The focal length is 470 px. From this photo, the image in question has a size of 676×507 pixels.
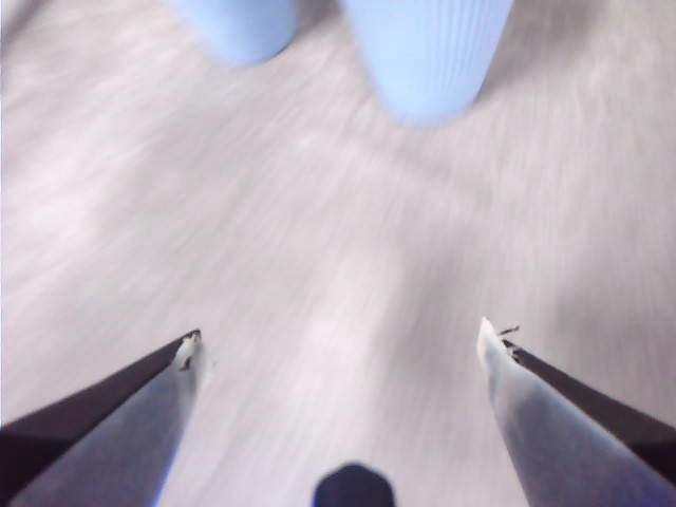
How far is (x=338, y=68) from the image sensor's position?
0.268 metres

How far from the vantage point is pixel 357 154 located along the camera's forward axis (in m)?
0.250

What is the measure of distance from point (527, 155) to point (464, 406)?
123mm

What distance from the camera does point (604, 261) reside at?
212mm

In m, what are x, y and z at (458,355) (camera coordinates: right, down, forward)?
(0.050, 0.046, 0.211)

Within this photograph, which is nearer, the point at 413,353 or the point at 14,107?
the point at 413,353

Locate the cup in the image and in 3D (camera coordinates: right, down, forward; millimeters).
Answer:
[428, 54], at (30, -73, 177)

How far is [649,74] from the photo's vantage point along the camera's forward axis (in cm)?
23.5

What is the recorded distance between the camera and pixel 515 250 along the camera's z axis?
220 mm

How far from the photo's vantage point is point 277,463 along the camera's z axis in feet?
0.692

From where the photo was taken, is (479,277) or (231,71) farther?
(231,71)

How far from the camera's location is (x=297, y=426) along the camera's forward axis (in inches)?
8.43

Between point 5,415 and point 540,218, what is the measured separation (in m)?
0.280

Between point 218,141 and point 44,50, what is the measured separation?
0.147m

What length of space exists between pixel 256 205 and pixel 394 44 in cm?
11.3

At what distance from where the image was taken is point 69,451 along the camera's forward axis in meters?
0.075

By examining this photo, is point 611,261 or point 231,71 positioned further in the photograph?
point 231,71

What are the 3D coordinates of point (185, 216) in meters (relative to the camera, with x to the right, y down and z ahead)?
(-0.086, -0.019, 0.256)
